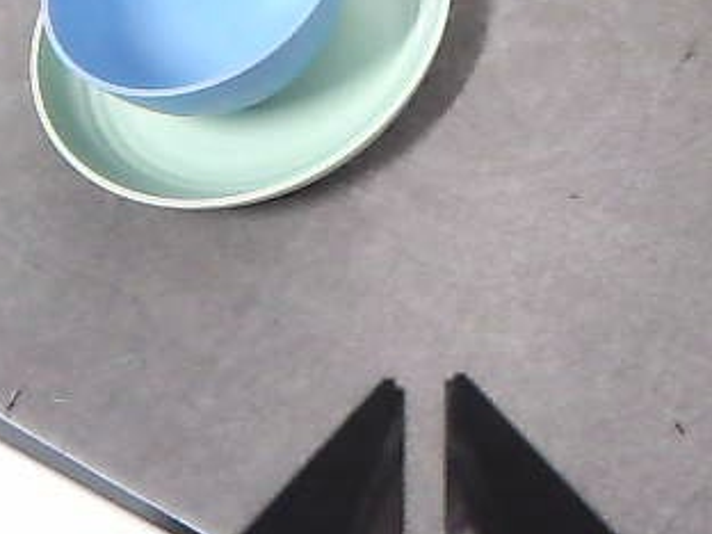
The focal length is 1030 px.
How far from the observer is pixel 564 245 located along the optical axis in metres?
0.40

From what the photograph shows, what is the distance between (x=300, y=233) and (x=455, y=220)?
6.7cm

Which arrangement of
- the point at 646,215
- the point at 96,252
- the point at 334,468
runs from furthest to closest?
the point at 96,252 > the point at 646,215 > the point at 334,468

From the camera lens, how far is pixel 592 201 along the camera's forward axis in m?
0.40

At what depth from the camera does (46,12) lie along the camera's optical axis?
0.44 metres

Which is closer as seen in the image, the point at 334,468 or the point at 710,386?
the point at 334,468

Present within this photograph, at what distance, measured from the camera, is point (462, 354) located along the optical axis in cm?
39.6

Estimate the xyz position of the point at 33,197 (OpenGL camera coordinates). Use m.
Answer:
(-0.148, 0.033, -0.484)

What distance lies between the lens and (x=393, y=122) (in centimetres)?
44.1

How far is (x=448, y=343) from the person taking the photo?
15.71 inches

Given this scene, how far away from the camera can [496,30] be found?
0.44m

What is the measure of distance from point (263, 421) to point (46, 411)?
0.10m

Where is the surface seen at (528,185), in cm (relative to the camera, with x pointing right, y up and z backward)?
(7.0, 3.3, -41.2)

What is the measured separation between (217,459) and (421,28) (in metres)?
0.20

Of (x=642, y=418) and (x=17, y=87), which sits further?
(x=17, y=87)

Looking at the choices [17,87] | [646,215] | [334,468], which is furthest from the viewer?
[17,87]

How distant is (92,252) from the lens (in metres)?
0.46

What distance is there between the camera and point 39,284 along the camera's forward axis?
0.46m

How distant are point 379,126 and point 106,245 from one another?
0.447 ft

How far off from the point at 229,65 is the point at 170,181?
6.0 centimetres

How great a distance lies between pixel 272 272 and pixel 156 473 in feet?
0.29

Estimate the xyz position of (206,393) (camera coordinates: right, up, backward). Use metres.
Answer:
(-0.059, -0.050, -0.422)

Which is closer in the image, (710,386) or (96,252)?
(710,386)
